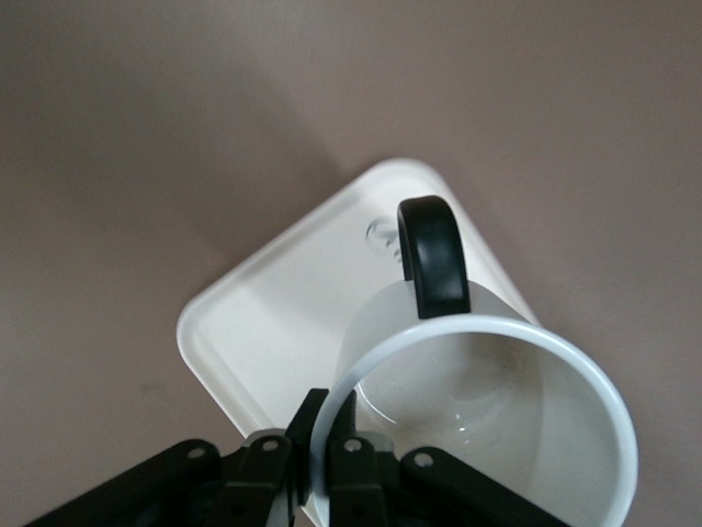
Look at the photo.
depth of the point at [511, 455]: 0.167 m.
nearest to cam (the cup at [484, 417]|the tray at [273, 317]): The cup.
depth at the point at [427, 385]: 0.192 m.
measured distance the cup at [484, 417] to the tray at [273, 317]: 0.171 m.
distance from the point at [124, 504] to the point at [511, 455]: 0.137 m.
